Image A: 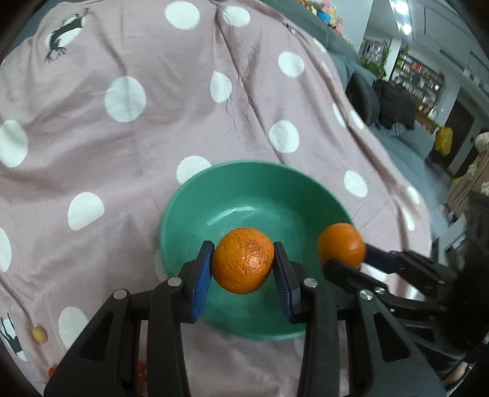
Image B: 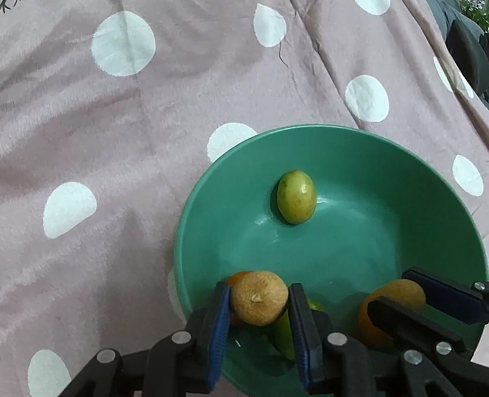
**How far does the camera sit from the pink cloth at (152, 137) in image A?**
10.6 inches.

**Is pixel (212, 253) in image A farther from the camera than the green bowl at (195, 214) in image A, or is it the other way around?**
The green bowl at (195, 214) in image A.

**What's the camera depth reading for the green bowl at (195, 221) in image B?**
5.8 inches.

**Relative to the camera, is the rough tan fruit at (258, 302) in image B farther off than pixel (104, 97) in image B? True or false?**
False.

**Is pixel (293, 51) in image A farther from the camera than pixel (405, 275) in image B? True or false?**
True.

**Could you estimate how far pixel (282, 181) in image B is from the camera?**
8.2 inches.

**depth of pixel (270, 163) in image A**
9.4 inches.

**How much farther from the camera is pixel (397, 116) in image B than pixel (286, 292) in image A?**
8.6 inches.

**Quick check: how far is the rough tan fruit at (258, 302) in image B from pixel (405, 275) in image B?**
3.4 inches.

